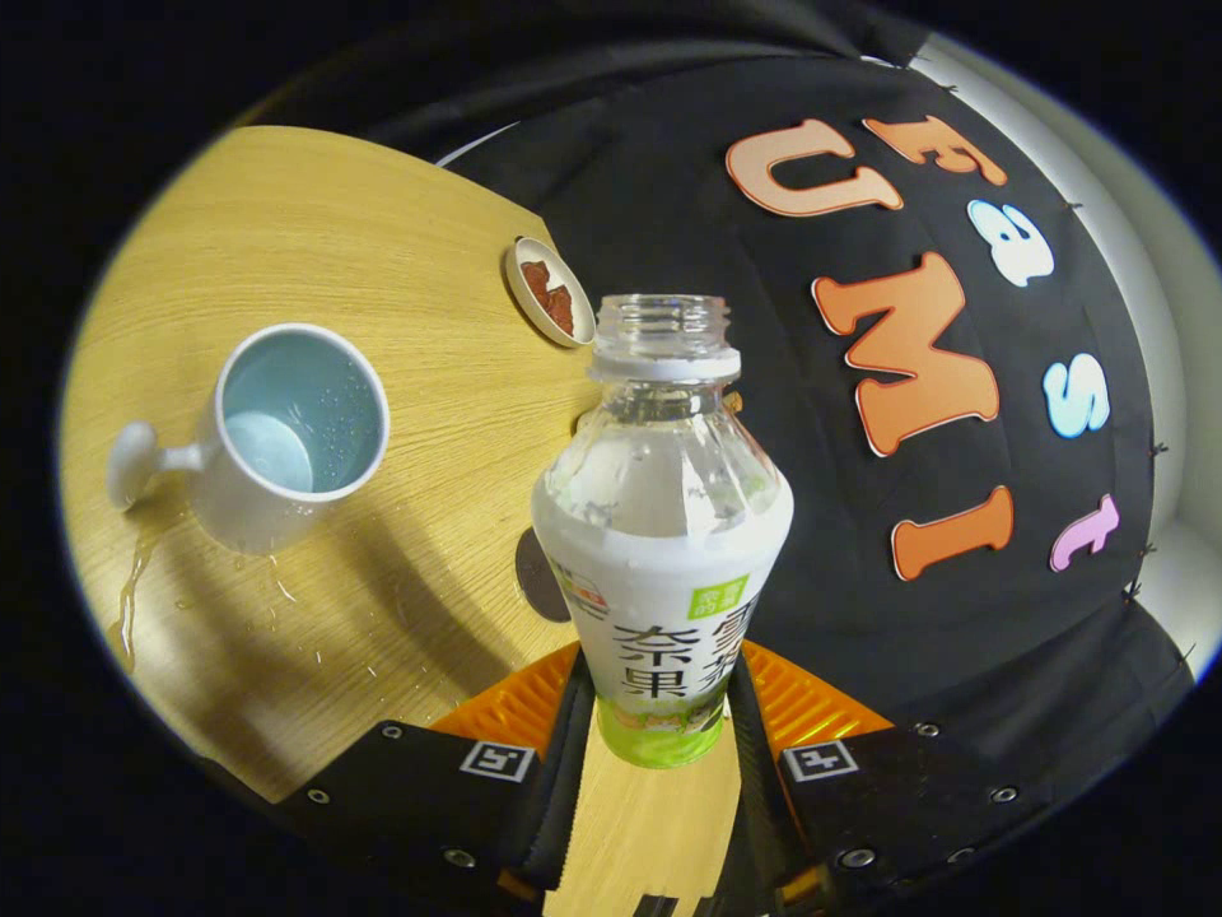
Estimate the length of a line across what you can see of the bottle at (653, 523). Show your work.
Real size: about 5.4 cm
Edges: (536, 484), (773, 563)
Size in the image = sqrt((773 - 536)^2 + (563 - 484)^2) = 250 px
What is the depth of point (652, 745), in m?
0.130
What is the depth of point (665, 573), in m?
0.075
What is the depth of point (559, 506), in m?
0.083
